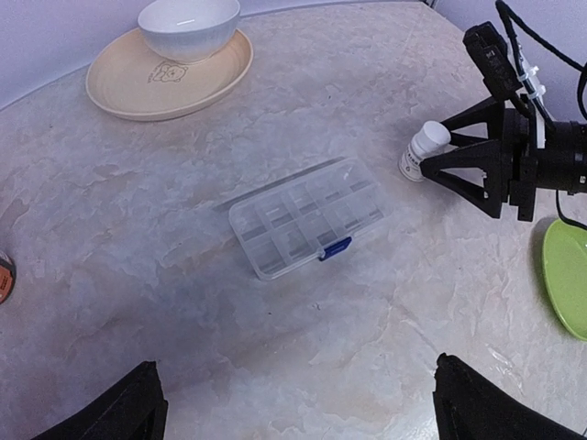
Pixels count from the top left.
**If a flashlight at the small white bottle at 433,137 were aimed straight at the lid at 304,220, which way across the photo would its beam point, left or right?**
left

**To line the lid up vertically with the small white bottle at 433,137 in the picture, must the lid slide to the right?**
yes

**If a scanner read this picture from top to bottom, which of the lid or the small white bottle at 433,137 would get scanned first?**
the small white bottle

